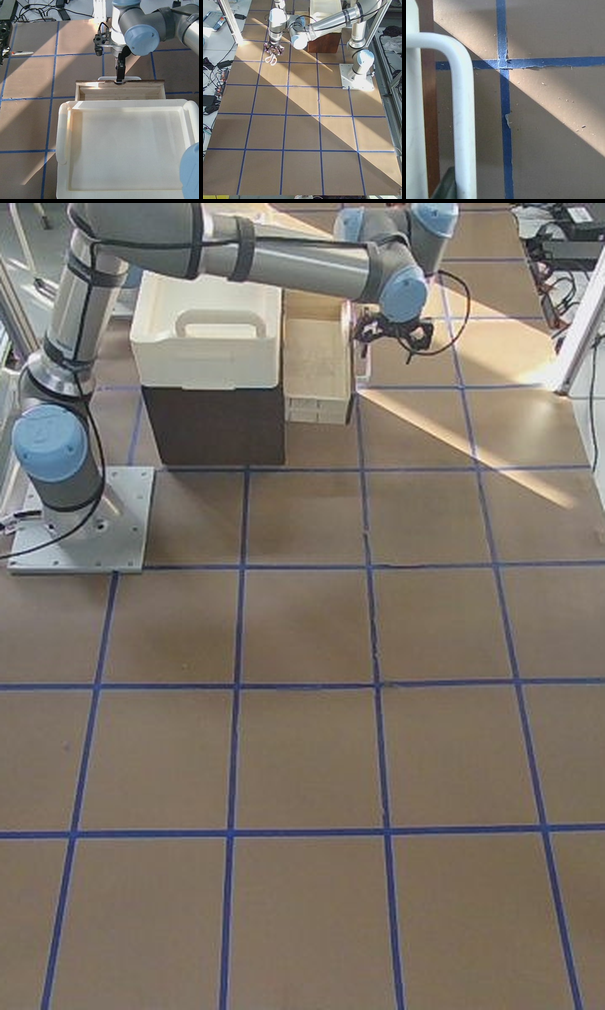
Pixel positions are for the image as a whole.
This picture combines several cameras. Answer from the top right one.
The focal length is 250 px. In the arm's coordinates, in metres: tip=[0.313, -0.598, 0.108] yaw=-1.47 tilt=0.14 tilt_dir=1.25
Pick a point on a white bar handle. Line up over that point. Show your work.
White bar handle: at (463, 110)
Spot straight below the gripper: (545, 128)
Gap right in the picture ≈ -0.032 m
Gap up in the picture ≈ 0.045 m
Picture right, in the arm's axes = (cos(yaw), sin(yaw)) = (cos(-1.47), sin(-1.47)) = (0.101, -0.995)
Picture up, in the arm's axes = (-sin(yaw), cos(yaw)) = (0.995, 0.101)
Move = gap right · picture right + gap up · picture up = -0.032 · (0.101, -0.995) + 0.045 · (0.995, 0.101) = (0.042, 0.036) m
Goal = tip + move = (0.313, -0.598) + (0.042, 0.036) = (0.355, -0.562) m
Distance to move = √(0.042² + 0.036²) = 0.055 m
Already lined up (within 0.02 m)? 0.055 ≥ 0.02, so no
